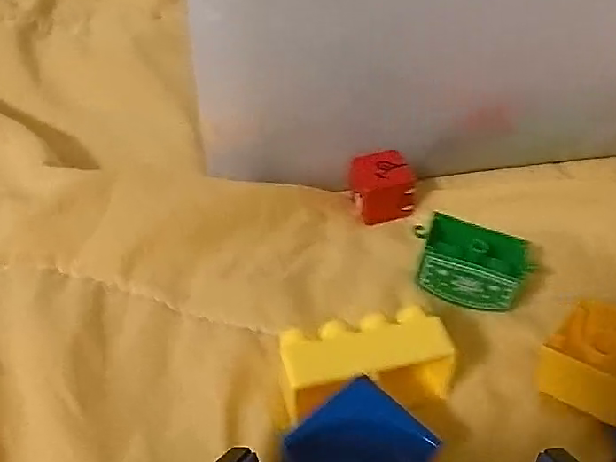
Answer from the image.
> What's the grasp width for the red cube @ [379, 179]? Roughly is fine.
about 1 inch
> Please tell me the depth of the blue curved block @ [360, 451] as seen from the camera. Roughly is fine.
about 7 inches
